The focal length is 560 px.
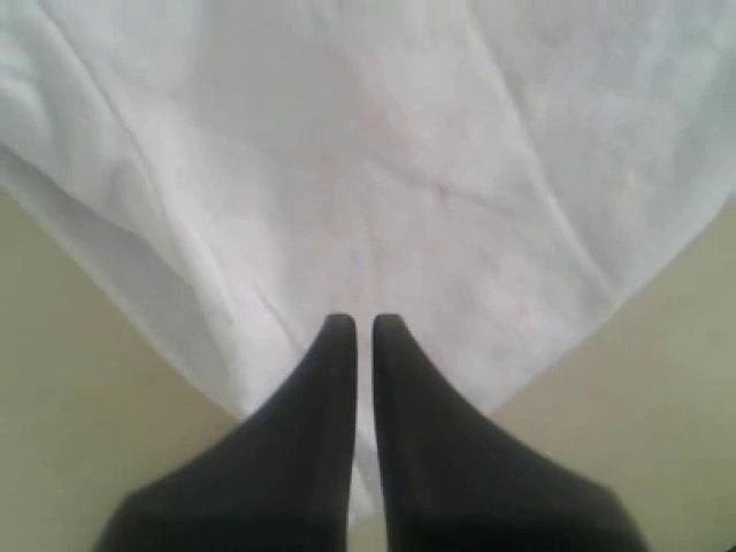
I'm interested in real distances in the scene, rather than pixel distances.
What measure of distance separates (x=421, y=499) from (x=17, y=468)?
0.159 meters

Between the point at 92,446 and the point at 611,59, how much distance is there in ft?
0.637

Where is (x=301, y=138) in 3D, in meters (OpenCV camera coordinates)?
(-0.018, -0.032, 0.160)

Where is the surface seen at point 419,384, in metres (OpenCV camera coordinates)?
(0.008, 0.021, 0.088)

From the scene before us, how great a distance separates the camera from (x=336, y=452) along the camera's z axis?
0.073 meters

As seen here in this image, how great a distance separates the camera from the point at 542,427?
207 mm

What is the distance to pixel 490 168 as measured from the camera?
174mm

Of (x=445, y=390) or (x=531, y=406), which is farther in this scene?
(x=531, y=406)

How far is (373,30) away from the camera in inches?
6.12

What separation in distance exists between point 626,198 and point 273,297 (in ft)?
0.394

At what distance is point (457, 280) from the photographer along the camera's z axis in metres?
0.180

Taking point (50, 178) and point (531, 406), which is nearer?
point (50, 178)

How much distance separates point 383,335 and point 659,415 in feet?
0.539

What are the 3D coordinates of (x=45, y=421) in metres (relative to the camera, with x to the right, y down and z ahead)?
(-0.092, 0.049, 0.165)

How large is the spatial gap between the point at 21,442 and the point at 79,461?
0.017m

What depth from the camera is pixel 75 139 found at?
0.143 m

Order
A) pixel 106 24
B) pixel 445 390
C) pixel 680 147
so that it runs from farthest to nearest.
pixel 680 147
pixel 106 24
pixel 445 390

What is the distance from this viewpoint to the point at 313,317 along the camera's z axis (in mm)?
175

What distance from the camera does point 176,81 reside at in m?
0.149

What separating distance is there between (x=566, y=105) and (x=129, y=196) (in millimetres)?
130

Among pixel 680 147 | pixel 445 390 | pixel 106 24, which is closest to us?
pixel 445 390

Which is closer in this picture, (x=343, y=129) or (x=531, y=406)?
(x=343, y=129)

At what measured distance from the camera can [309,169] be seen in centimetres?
16.3
